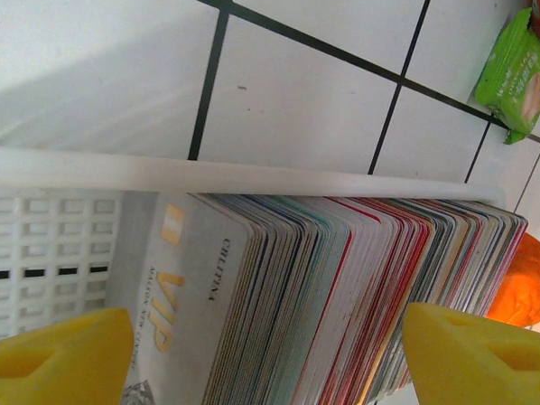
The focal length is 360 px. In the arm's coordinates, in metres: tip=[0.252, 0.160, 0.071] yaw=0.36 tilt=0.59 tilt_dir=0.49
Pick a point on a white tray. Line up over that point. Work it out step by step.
White tray: at (41, 232)
Going straight down, the gripper lands at: (260, 319)
Offset right in the image ~ -0.045 m
Offset up in the image ~ 0.015 m
Image right, in the arm's axes = (cos(yaw), sin(yaw)) = (cos(0.36), sin(0.36)) = (0.936, 0.352)
Image up, in the arm's axes = (-sin(yaw), cos(yaw)) = (-0.352, 0.936)
Move = offset right * image right + offset up * image up = -0.045 * (0.936, 0.352) + 0.015 * (-0.352, 0.936) = (-0.047, -0.002) m
New position = tip + move = (0.252, 0.160) + (-0.047, -0.002) = (0.205, 0.158) m
Length of the move = sqrt((-0.047)**2 + (-0.002)**2) = 0.047 m
Lined up already (within 0.02 m)? 0.047 >= 0.02, so no
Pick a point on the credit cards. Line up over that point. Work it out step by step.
Credit cards: at (329, 306)
Going straight down, the gripper lands at: (260, 319)
Offset right in the image ~ 0.025 m
Offset up in the image ~ -0.007 m, after correcting for the viewing angle (in raw pixels, the point is above the landing spot)
Image right, in the arm's axes = (cos(yaw), sin(yaw)) = (cos(0.36), sin(0.36)) = (0.936, 0.352)
Image up, in the arm's axes = (-sin(yaw), cos(yaw)) = (-0.352, 0.936)
Move = offset right * image right + offset up * image up = 0.025 * (0.936, 0.352) + (-0.007) * (-0.352, 0.936) = (0.026, 0.002) m
New position = tip + move = (0.252, 0.160) + (0.026, 0.002) = (0.278, 0.162) m
Length of the move = sqrt(0.026**2 + 0.002**2) = 0.026 m
Lined up already (within 0.02 m)? 0.026 >= 0.02, so no
